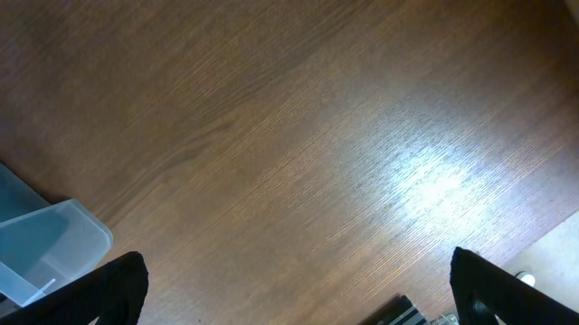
How distant is the container seen at x=55, y=239 from the gripper fingertips? I need it in cm. Format: JSON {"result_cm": 33.7}
